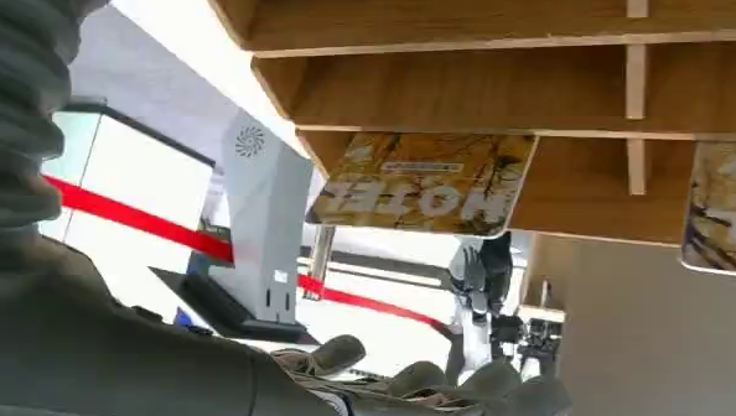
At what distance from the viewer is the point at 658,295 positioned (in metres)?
0.290

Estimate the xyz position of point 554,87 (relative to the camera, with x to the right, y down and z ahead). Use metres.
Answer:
(0.050, -0.032, 0.141)

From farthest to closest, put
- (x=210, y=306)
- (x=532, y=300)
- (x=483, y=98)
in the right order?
(x=532, y=300) → (x=210, y=306) → (x=483, y=98)

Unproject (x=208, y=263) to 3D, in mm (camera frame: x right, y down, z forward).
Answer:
(-424, 151, 1488)

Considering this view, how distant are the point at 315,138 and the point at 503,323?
6.351ft

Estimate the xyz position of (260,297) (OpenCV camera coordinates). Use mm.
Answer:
(-274, 235, 1416)

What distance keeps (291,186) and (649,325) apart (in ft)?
4.234

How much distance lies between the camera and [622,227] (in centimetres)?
14.8

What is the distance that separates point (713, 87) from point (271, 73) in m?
0.124

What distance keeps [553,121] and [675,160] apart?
0.142 ft

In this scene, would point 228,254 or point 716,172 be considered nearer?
point 716,172

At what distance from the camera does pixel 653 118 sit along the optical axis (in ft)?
0.401

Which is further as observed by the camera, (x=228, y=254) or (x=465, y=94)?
(x=228, y=254)

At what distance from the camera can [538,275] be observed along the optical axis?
2552 millimetres

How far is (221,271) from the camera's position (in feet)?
4.785

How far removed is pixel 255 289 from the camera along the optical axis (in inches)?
55.35

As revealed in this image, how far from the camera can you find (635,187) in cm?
14.3

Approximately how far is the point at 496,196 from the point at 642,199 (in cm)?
4.5

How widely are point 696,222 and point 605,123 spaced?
3.5cm

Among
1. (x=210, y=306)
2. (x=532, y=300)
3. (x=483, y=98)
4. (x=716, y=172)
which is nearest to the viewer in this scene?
(x=716, y=172)

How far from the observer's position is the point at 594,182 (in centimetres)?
15.9

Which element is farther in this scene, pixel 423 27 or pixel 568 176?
pixel 568 176

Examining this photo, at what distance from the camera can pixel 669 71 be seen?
4.94 inches
